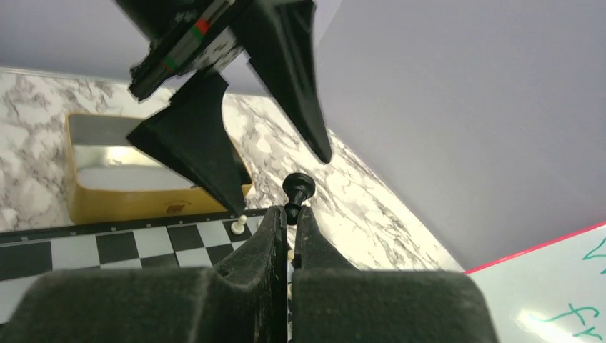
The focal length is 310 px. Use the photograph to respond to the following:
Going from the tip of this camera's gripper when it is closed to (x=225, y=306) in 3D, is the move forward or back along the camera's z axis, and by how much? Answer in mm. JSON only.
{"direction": "back", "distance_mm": 108}

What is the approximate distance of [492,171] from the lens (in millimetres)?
580

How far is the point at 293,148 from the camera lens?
0.613 m

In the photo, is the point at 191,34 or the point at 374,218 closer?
the point at 191,34

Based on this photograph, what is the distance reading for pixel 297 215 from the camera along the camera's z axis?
0.128 meters

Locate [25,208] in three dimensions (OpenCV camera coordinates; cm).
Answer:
(-25.6, 3.2, 28.1)

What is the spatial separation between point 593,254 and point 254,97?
0.653 meters

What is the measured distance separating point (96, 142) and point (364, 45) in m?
0.581

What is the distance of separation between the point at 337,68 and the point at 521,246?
1.796 ft

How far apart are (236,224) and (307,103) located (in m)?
0.245

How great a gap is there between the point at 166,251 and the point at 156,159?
6.18 inches

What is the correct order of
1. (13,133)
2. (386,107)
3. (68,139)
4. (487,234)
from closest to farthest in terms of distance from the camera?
(68,139) → (13,133) → (487,234) → (386,107)

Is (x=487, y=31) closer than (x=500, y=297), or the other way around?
(x=500, y=297)

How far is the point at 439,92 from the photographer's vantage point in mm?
623

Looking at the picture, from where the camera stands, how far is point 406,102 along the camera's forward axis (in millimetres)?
669

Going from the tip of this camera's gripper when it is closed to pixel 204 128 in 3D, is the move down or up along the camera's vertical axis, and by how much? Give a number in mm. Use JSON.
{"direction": "up", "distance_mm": 48}

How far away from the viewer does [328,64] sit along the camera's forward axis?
0.787 metres

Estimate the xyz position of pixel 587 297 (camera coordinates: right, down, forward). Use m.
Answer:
(0.387, 0.170, 0.420)

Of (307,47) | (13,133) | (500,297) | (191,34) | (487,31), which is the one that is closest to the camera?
(191,34)

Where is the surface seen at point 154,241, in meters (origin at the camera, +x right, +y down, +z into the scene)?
(-0.149, 0.068, 0.304)

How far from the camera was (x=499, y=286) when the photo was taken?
470 millimetres

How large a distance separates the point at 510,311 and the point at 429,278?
1.755 ft

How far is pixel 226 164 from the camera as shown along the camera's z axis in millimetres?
200

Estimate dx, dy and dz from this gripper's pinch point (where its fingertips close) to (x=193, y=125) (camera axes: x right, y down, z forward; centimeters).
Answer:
(-6.4, -4.9, 4.4)

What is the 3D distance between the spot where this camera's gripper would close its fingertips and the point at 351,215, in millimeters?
410

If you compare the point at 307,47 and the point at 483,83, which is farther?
the point at 483,83

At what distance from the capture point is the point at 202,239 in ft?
1.098
